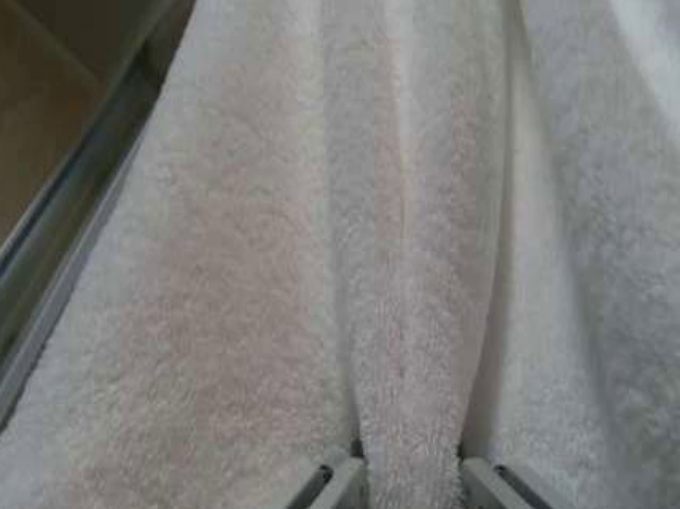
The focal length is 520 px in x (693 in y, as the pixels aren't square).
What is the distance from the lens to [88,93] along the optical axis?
98.4 cm

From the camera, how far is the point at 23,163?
0.859m

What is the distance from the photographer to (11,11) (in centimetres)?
95.4

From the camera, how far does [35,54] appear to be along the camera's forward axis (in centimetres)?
95.5

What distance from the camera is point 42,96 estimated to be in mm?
928
